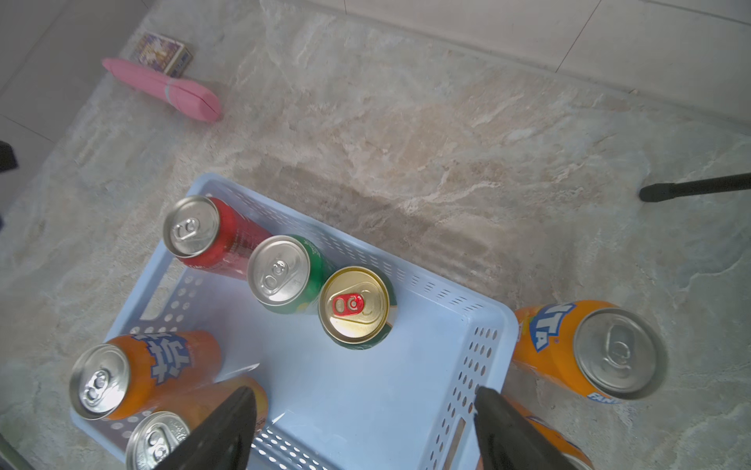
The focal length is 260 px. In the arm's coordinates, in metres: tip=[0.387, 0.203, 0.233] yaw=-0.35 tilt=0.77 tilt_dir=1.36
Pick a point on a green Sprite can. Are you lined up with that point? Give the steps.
Green Sprite can: pixel (290, 270)
Where the gripper would land, going straight down: (391, 357)
Gap right in the image: about -0.076 m
Gap up in the image: about 0.069 m
Image right, in the arm's axes = (cos(yaw), sin(yaw)) = (cos(-0.35), sin(-0.35)) = (0.939, -0.343)
Image up, in the arm's axes = (-sin(yaw), cos(yaw)) = (0.343, 0.939)
Move = gap right * image right + gap up * image up = -0.076 * (0.939, -0.343) + 0.069 * (0.343, 0.939) = (-0.048, 0.091) m
Target = tip + move = (0.387, 0.203) + (-0.048, 0.091) = (0.339, 0.294) m
Length of the move = sqrt((-0.048)^2 + 0.091^2) = 0.103 m
Lined up (within 0.02 m)? 0.103 >= 0.02, so no
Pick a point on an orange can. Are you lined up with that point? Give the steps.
Orange can: pixel (134, 371)
Where the gripper would land, going straight down: (391, 357)
Gap right in the image: about -0.209 m
Gap up in the image: about -0.006 m
Image right, in the arm's axes = (cos(yaw), sin(yaw)) = (cos(-0.35), sin(-0.35)) = (0.939, -0.343)
Image up, in the arm's axes = (-sin(yaw), cos(yaw)) = (0.343, 0.939)
Move = gap right * image right + gap up * image up = -0.209 * (0.939, -0.343) + (-0.006) * (0.343, 0.939) = (-0.198, 0.066) m
Target = tip + move = (0.387, 0.203) + (-0.198, 0.066) = (0.189, 0.269) m
Length of the move = sqrt((-0.198)^2 + 0.066^2) = 0.209 m
Lined up (within 0.02 m)? 0.209 >= 0.02, so no
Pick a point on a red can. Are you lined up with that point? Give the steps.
Red can: pixel (212, 239)
Where the gripper would land, going straight down: (391, 357)
Gap right in the image: about -0.149 m
Gap up in the image: about 0.097 m
Image right, in the arm's axes = (cos(yaw), sin(yaw)) = (cos(-0.35), sin(-0.35)) = (0.939, -0.343)
Image up, in the arm's axes = (-sin(yaw), cos(yaw)) = (0.343, 0.939)
Move = gap right * image right + gap up * image up = -0.149 * (0.939, -0.343) + 0.097 * (0.343, 0.939) = (-0.107, 0.142) m
Target = tip + move = (0.387, 0.203) + (-0.107, 0.142) = (0.280, 0.345) m
Length of the move = sqrt((-0.107)^2 + 0.142^2) = 0.178 m
Lined up (within 0.02 m)? 0.178 >= 0.02, so no
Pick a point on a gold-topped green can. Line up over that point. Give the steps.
Gold-topped green can: pixel (358, 299)
Where the gripper would land, going straight down: (391, 357)
Gap right in the image: about -0.019 m
Gap up in the image: about 0.046 m
Image right, in the arm's axes = (cos(yaw), sin(yaw)) = (cos(-0.35), sin(-0.35)) = (0.939, -0.343)
Image up, in the arm's axes = (-sin(yaw), cos(yaw)) = (0.343, 0.939)
Move = gap right * image right + gap up * image up = -0.019 * (0.939, -0.343) + 0.046 * (0.343, 0.939) = (-0.002, 0.050) m
Target = tip + move = (0.387, 0.203) + (-0.002, 0.050) = (0.385, 0.253) m
Length of the move = sqrt((-0.002)^2 + 0.050^2) = 0.050 m
Lined up already (within 0.02 m)? 0.050 >= 0.02, so no
